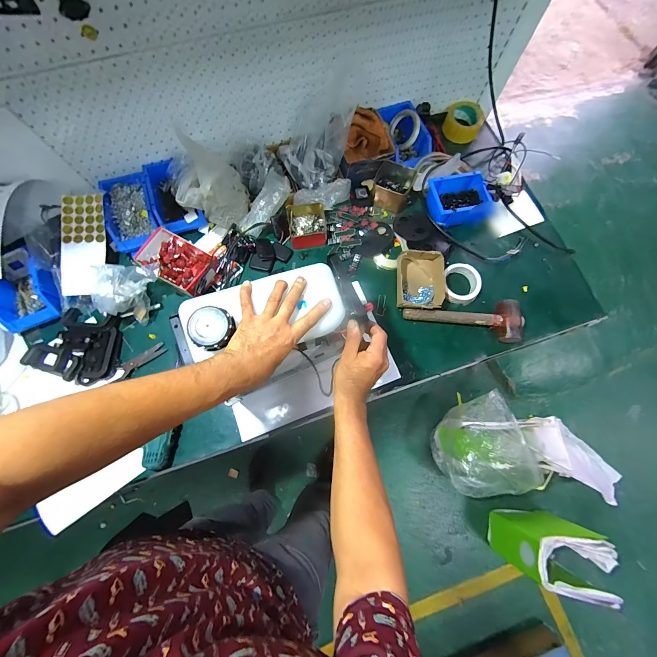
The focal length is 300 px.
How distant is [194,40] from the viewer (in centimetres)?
58.1

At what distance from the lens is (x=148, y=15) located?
0.531 metres

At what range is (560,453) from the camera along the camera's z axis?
119.9 cm

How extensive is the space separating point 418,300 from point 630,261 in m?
1.474

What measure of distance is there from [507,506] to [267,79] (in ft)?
5.679

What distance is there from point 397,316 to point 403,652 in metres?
0.600

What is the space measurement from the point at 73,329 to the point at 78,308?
54mm

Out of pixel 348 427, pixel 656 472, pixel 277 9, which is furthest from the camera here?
pixel 656 472

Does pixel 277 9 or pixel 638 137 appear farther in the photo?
pixel 638 137

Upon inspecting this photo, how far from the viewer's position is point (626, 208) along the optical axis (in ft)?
5.018

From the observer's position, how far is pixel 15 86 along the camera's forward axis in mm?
568

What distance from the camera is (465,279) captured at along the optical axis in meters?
0.775

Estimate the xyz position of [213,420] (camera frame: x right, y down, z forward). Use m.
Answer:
(-0.265, 0.212, 0.686)

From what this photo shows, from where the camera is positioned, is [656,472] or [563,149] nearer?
[656,472]

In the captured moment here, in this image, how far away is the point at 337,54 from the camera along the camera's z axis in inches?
26.76

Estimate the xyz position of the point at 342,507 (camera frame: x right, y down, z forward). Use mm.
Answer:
(19, 241, 401)

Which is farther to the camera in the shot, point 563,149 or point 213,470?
point 563,149

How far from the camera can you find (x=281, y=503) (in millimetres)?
1260

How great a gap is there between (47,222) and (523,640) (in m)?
2.098

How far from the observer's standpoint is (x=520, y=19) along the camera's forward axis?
729 millimetres

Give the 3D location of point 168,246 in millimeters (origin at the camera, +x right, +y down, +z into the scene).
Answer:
(-414, -211, 770)

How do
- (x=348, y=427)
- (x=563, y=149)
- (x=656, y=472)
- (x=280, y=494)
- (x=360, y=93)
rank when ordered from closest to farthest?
(x=348, y=427) < (x=360, y=93) < (x=280, y=494) < (x=656, y=472) < (x=563, y=149)

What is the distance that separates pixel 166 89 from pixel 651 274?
2114 millimetres
